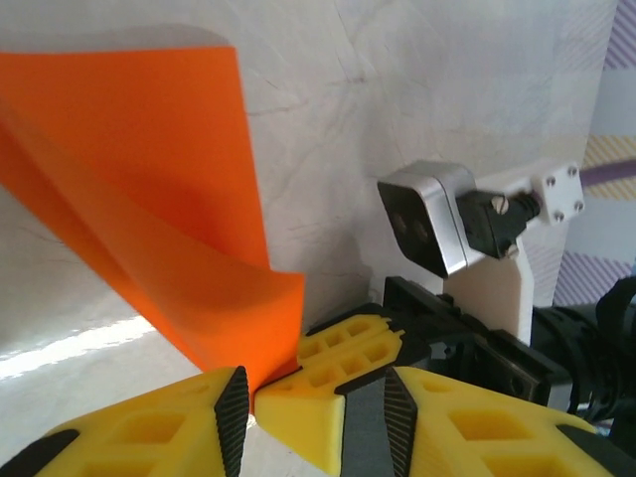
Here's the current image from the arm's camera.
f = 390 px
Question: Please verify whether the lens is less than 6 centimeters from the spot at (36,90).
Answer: No.

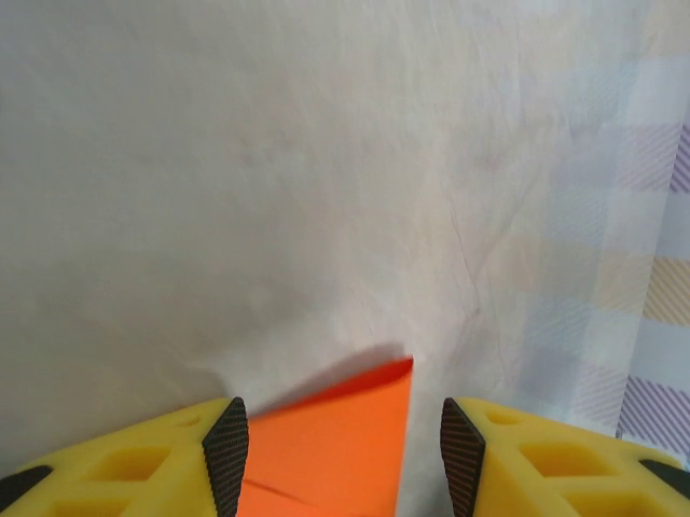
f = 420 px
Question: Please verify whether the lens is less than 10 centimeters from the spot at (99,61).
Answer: Yes.

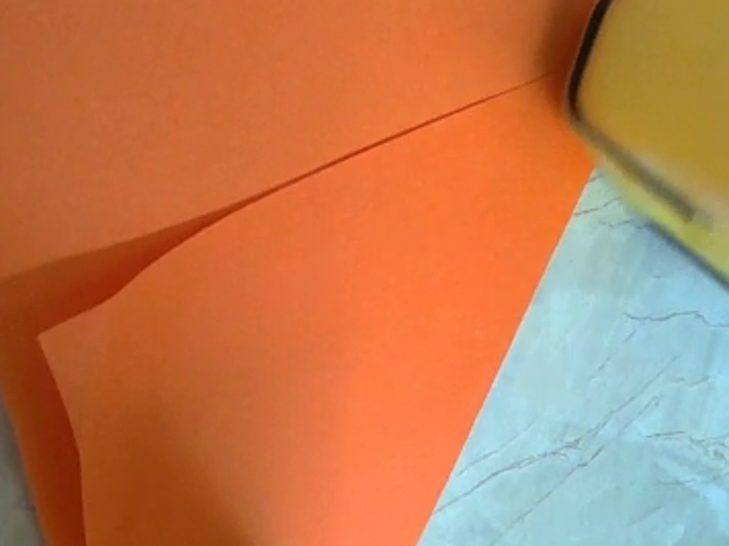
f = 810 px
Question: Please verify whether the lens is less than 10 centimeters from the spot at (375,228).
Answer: Yes.

